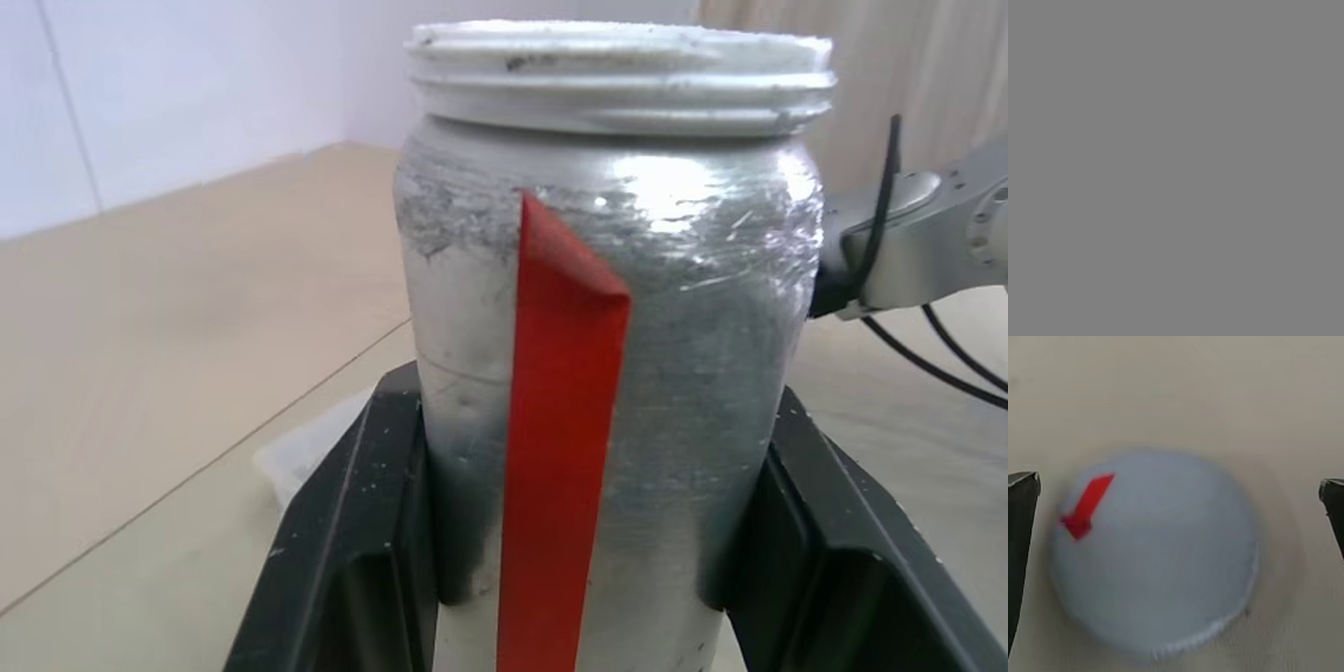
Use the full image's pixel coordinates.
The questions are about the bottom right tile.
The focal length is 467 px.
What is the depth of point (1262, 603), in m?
0.10
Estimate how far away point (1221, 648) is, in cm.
9.4
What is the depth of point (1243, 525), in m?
0.10
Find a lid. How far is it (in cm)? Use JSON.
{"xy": [1154, 547], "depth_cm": 9.6}
